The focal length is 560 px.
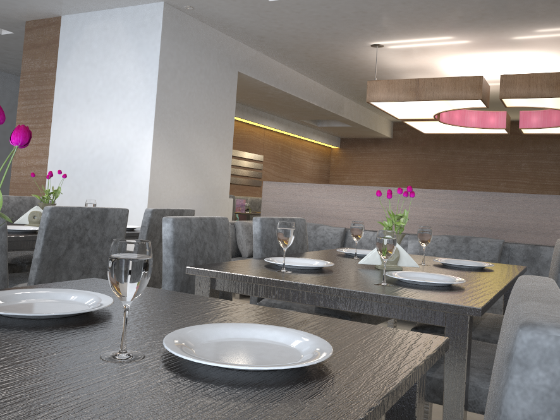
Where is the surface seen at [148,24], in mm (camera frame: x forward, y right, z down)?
(4847, -1169, -1645)

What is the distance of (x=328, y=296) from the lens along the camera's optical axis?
55.0 inches

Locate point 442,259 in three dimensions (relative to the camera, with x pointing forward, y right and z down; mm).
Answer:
(2153, 620, 187)

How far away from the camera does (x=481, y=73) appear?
21.5ft

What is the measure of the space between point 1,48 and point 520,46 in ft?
19.9

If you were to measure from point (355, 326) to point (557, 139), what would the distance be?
32.3 feet

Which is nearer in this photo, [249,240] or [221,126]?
[249,240]

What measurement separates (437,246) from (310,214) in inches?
50.2

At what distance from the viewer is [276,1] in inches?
181

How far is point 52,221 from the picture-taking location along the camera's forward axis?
2.02 meters

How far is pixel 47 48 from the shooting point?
546 centimetres

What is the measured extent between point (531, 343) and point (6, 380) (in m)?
0.49

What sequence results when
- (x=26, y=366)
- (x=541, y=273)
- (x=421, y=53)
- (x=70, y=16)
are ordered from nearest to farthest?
(x=26, y=366) < (x=541, y=273) < (x=70, y=16) < (x=421, y=53)

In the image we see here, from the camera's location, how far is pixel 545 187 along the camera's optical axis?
959 cm

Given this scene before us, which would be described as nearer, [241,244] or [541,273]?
[541,273]

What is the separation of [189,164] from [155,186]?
509 millimetres

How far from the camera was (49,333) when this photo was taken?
30.4 inches

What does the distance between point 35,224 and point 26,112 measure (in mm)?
3463

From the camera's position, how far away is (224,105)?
570cm

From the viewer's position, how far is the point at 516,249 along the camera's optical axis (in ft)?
13.9

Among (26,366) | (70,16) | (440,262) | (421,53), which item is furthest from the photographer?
(421,53)

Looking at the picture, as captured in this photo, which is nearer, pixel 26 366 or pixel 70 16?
pixel 26 366

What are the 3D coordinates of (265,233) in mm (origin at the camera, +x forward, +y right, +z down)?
(2274, -57, 93)
